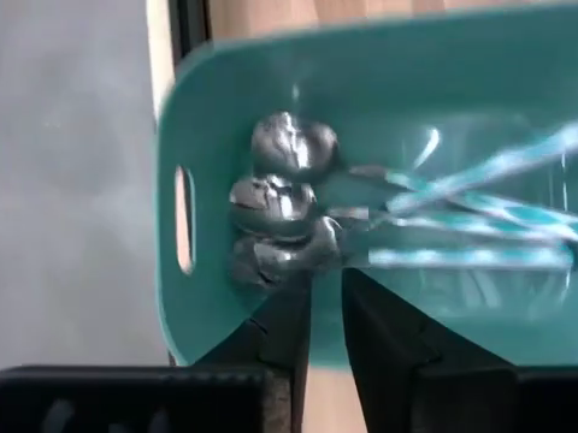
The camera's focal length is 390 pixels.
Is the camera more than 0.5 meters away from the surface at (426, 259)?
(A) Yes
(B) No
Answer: (B) No
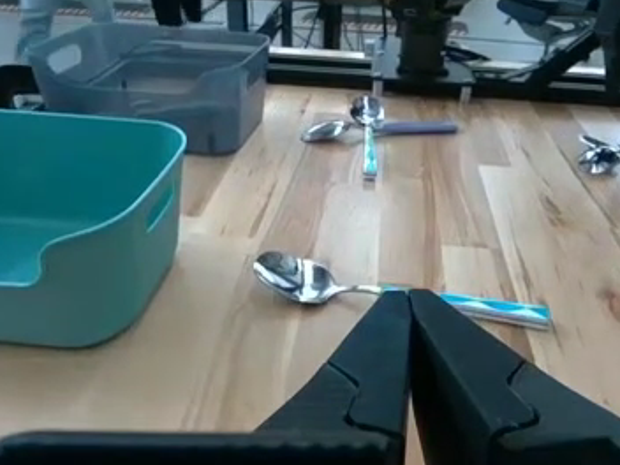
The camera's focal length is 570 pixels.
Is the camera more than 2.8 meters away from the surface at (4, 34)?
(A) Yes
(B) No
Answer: (A) Yes
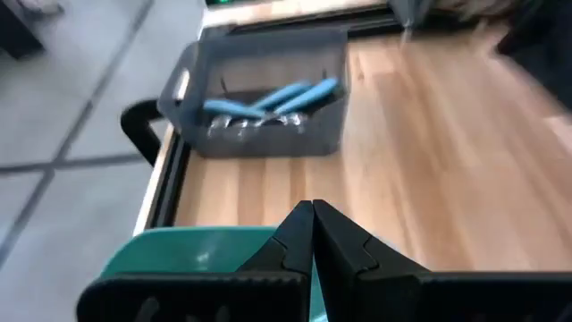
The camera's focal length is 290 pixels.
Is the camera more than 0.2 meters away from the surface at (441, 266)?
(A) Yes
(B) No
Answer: (A) Yes
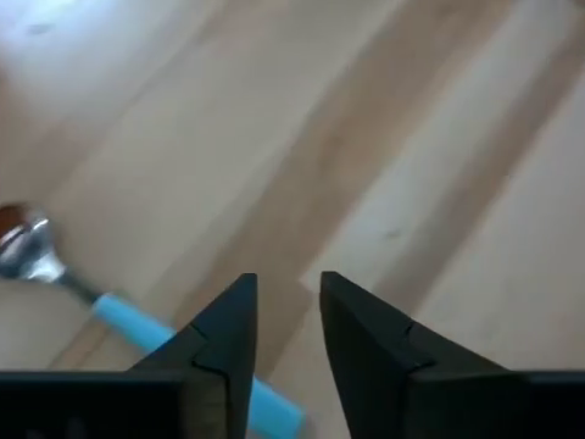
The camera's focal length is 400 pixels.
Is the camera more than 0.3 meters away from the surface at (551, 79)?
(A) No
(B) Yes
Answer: (A) No
